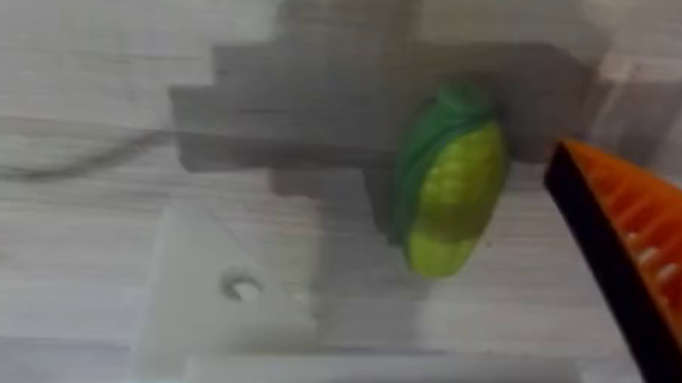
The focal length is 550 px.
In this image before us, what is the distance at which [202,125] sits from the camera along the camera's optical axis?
181mm

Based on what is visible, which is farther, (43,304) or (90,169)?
(43,304)

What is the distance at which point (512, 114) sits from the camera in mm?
190

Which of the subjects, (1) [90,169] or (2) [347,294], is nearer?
(1) [90,169]

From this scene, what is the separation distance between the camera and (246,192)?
0.659 ft

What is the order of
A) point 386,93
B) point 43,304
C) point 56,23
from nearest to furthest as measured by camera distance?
point 56,23 < point 386,93 < point 43,304

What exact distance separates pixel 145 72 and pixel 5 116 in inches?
1.96

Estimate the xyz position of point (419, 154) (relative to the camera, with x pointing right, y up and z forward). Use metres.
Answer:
(0.024, 0.012, 0.172)

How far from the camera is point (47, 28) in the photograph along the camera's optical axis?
6.10 inches

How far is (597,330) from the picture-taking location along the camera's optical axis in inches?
10.71

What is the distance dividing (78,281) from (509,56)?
184 millimetres

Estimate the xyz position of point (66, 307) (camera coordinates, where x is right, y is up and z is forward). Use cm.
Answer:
(-11.7, -5.0, 23.0)

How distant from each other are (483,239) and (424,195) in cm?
6.4

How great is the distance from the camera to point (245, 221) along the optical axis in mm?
209

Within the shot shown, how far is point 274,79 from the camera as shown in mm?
174

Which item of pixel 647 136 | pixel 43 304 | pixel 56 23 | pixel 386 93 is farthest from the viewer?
pixel 43 304

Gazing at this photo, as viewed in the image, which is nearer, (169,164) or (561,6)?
(561,6)

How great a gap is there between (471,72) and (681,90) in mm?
72

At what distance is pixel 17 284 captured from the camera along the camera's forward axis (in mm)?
219

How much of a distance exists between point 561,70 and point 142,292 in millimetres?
179

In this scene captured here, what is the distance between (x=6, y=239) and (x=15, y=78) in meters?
0.07

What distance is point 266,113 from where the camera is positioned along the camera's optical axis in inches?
7.12

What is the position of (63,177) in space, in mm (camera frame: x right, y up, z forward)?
(-98, 5, 188)
